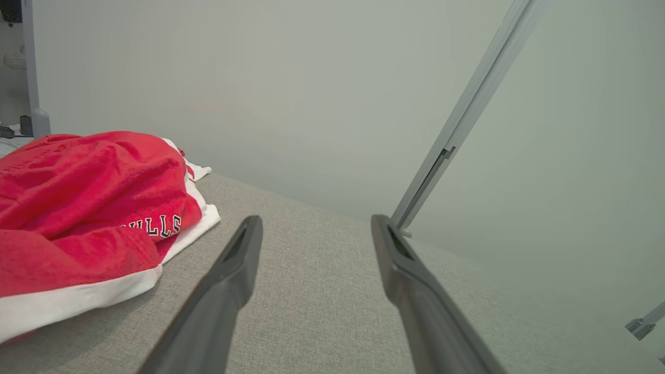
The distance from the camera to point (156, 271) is 8.3in.
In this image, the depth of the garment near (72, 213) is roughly 7.7in.
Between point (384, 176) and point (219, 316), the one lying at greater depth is point (384, 176).
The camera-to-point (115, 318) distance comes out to 7.2in.
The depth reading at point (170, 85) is 23.9in.
